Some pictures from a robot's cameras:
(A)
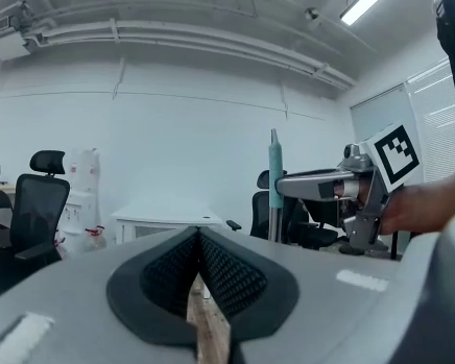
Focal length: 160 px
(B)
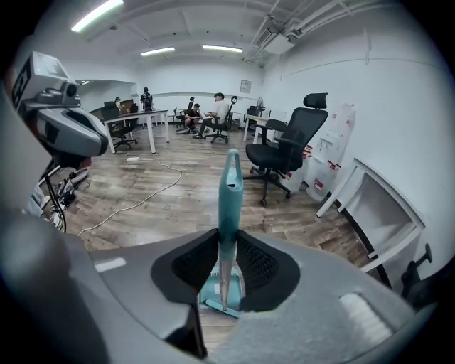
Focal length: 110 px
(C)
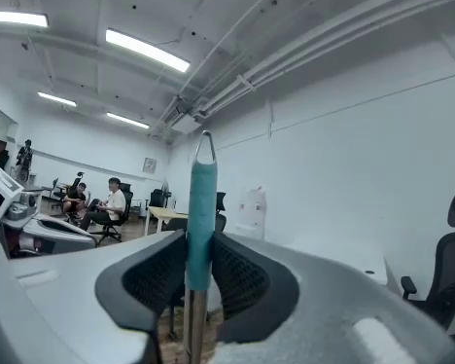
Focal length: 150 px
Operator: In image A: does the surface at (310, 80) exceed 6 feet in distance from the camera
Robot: Yes.
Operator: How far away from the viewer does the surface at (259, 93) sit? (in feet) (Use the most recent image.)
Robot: 7.3
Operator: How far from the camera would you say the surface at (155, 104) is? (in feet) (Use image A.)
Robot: 5.3
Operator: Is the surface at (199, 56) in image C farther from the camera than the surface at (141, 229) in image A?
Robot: Yes.
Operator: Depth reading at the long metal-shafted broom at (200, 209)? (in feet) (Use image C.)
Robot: 0.3
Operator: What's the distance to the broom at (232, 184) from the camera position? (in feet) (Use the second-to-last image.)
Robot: 0.3
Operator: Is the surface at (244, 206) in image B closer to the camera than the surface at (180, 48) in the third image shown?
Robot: Yes.
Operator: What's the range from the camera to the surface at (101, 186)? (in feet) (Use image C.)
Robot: 12.1
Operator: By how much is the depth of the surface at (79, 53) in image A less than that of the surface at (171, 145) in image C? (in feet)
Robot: 13.3
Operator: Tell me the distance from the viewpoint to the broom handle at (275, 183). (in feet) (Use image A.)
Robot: 0.7
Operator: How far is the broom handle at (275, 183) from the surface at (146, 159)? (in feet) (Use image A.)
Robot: 5.6
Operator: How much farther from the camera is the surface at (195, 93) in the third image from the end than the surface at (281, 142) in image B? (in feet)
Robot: 3.4
